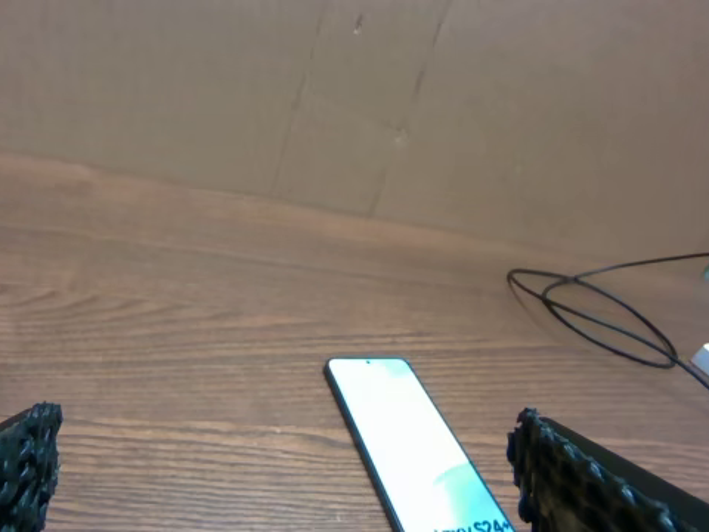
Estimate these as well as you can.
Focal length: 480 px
[INFO] the phone near [436, 497] forward separation from fingertips along the gripper's pointing direction: 0.127 metres.
[INFO] TCP vertical move in camera frame for the phone near [436, 497]: Down.
[INFO] required lateral move for the phone near [436, 497]: Right.
